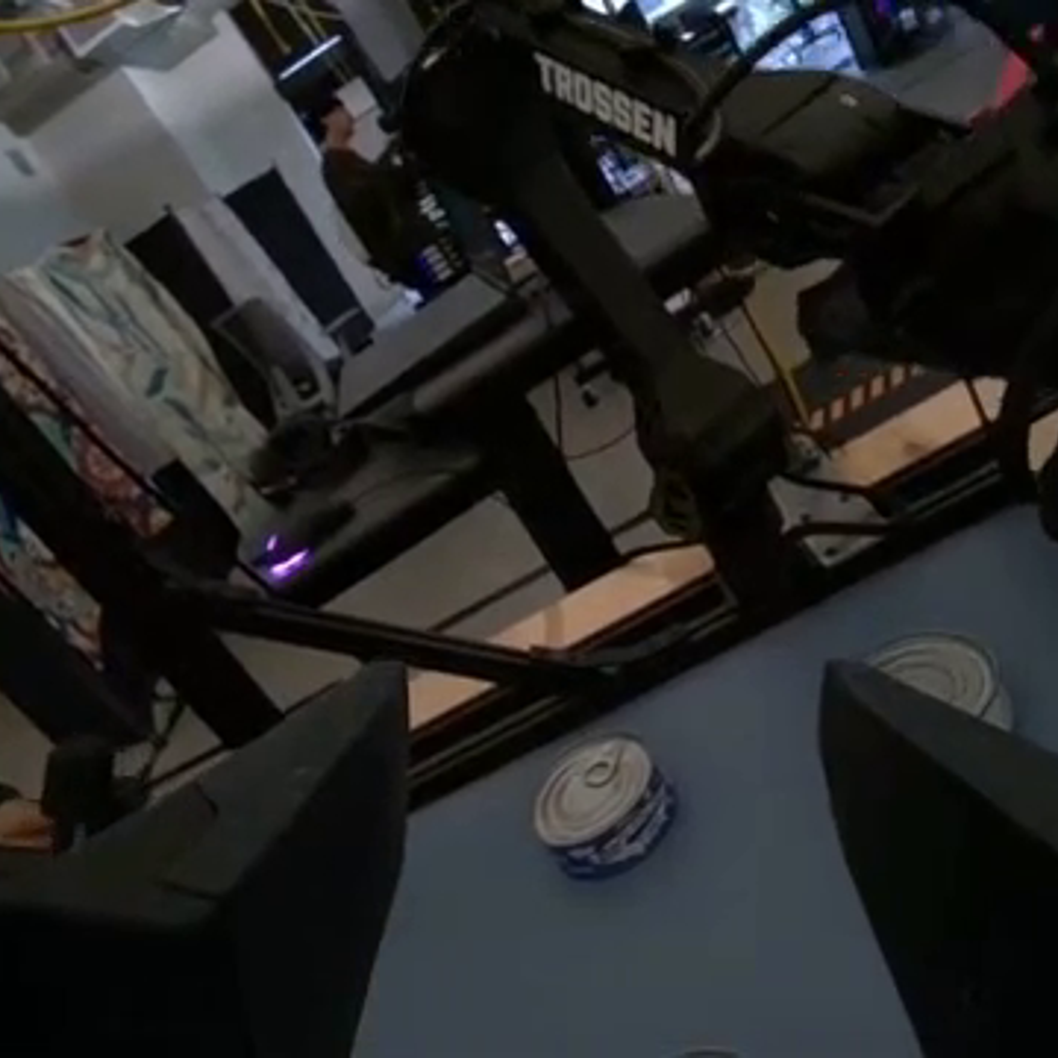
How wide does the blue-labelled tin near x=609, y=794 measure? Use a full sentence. Side to side, the width of the blue-labelled tin near x=609, y=794 is about 76 millimetres.
